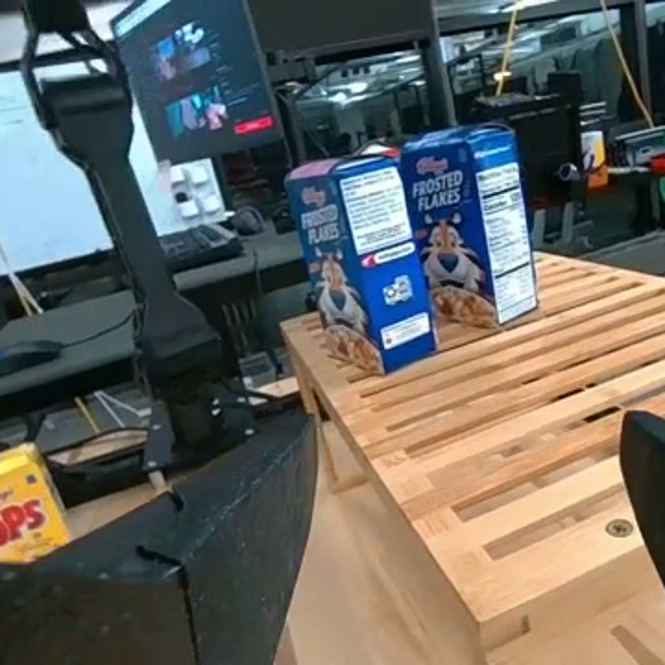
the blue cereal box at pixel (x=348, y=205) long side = 12.6cm.
